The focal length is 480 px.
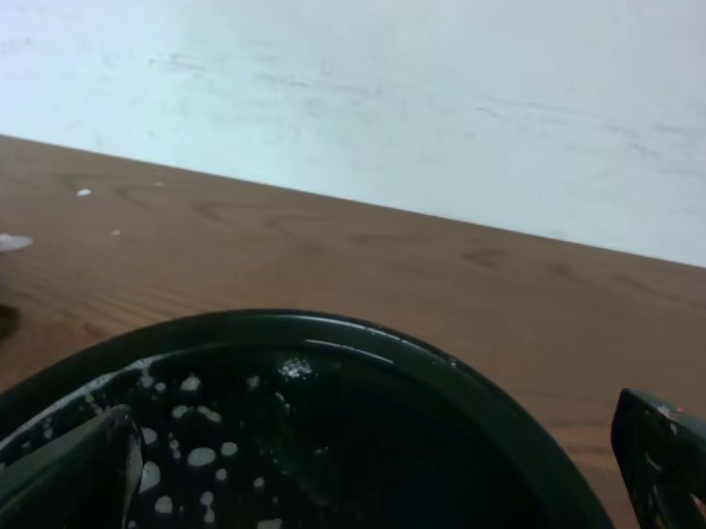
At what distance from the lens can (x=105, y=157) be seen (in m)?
0.675

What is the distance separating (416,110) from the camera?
54.9cm

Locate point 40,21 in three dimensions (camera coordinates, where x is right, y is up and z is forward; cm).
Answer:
(-40.1, 31.3, 61.4)

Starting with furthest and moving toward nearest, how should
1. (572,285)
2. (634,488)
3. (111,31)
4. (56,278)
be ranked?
1. (111,31)
2. (572,285)
3. (56,278)
4. (634,488)

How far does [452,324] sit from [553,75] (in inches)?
12.23

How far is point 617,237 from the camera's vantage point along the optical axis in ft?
1.982

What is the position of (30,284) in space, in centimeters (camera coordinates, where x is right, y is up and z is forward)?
(-27.5, -1.7, 41.0)

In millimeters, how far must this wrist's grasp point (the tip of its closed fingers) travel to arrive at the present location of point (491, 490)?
210

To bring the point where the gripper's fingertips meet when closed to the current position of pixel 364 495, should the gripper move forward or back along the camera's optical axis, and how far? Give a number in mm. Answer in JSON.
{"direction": "forward", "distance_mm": 163}

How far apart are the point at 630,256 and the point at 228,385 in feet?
1.658

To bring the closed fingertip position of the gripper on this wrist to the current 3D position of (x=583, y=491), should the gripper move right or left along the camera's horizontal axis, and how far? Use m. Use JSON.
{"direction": "right", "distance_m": 0.128}

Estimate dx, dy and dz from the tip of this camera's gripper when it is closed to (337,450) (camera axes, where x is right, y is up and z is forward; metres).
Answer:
(-0.011, -0.075, 0.187)

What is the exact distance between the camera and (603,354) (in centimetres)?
40.1

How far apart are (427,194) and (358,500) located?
415mm

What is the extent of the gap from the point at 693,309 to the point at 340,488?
0.433 meters

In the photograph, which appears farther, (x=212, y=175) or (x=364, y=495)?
(x=212, y=175)

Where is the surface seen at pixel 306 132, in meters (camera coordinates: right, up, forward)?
(-0.057, 0.164, 0.594)

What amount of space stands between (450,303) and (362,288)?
0.276ft

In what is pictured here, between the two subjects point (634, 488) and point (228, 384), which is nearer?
point (634, 488)

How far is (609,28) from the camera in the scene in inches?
19.60

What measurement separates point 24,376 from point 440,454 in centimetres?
27.7

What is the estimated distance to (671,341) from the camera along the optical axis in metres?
0.430

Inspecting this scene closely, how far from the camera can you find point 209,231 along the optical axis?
0.520 metres

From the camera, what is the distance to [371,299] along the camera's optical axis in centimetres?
43.9

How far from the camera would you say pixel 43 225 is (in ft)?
1.625

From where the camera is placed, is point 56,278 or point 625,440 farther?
point 56,278

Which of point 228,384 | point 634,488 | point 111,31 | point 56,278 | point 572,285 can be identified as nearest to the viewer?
point 634,488
